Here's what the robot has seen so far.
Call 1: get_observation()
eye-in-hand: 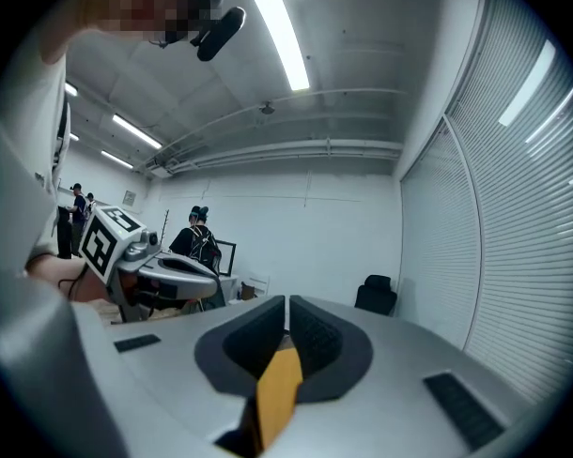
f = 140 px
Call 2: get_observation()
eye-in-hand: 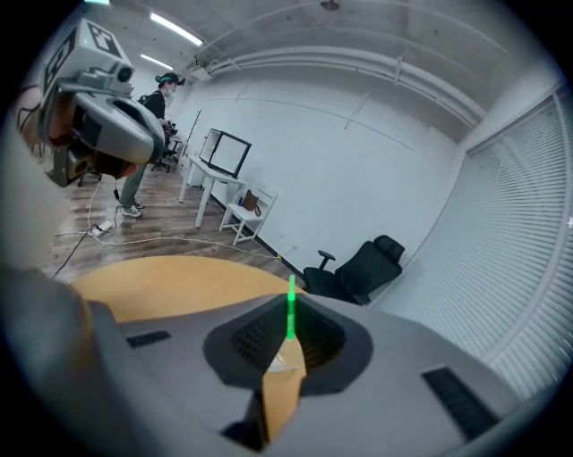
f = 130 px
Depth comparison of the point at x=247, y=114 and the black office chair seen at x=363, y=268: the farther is the point at x=247, y=114.
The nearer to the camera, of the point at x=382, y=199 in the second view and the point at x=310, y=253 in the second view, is the point at x=382, y=199 in the second view.
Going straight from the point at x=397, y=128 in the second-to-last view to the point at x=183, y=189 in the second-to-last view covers 5.2 meters.
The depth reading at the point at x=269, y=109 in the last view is 2.0 meters.
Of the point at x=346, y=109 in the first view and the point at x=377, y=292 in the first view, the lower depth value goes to the point at x=377, y=292 in the first view.
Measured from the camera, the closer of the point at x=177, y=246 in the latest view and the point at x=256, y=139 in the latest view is the point at x=177, y=246 in the latest view.
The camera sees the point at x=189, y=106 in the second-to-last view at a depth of 2.1 meters.
